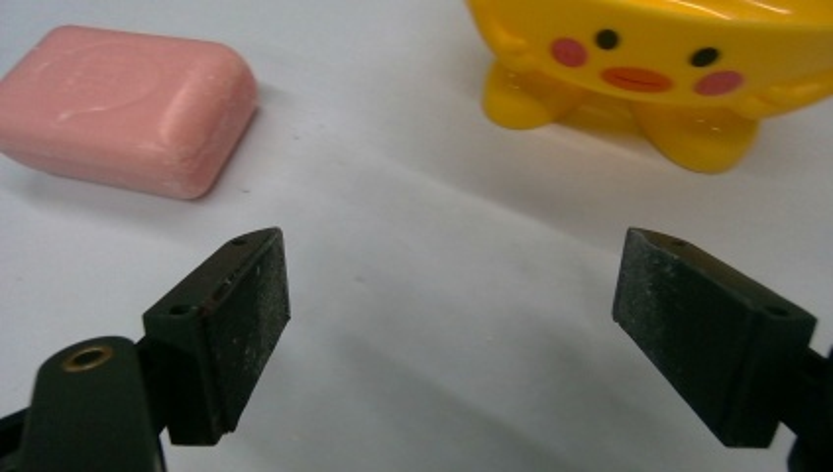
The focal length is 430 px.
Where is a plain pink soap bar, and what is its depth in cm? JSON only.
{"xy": [122, 109], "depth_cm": 13.3}
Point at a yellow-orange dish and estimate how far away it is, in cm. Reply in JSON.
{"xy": [653, 59], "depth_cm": 9.9}
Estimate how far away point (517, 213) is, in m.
0.136
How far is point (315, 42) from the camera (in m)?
0.182
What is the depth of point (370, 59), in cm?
17.4
